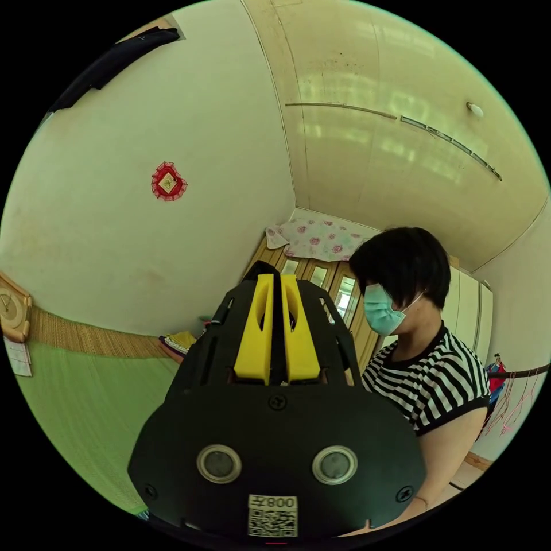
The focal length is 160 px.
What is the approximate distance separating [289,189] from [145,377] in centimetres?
387.2

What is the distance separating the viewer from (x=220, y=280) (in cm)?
245.3

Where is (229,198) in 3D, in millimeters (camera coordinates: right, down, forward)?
(-617, -1085, 1917)

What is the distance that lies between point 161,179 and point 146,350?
63.00 inches

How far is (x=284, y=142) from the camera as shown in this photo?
228.5cm

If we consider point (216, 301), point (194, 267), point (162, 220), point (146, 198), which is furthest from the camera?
point (216, 301)

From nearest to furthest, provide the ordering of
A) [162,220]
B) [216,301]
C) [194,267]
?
1. [162,220]
2. [194,267]
3. [216,301]

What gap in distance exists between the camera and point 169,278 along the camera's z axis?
1552mm

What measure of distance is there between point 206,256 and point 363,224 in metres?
3.372

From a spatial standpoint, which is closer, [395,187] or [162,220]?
[162,220]

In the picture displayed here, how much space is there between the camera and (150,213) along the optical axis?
1.089 metres

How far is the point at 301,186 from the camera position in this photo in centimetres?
320.2

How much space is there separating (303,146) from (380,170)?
1377 millimetres

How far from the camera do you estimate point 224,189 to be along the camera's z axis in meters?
1.757

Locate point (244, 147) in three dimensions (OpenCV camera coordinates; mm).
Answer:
(-423, -1730, 1657)

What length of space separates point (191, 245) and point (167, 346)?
3.809 ft

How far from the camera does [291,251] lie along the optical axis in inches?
111.30

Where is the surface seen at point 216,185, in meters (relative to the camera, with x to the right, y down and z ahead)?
(-0.709, -1.118, 1.619)

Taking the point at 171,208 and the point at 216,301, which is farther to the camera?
the point at 216,301

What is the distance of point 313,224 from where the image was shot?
9.645ft

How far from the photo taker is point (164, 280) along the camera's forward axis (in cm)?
150.4

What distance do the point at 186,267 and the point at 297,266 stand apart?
1.806 m

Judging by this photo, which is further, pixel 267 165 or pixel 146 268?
pixel 267 165
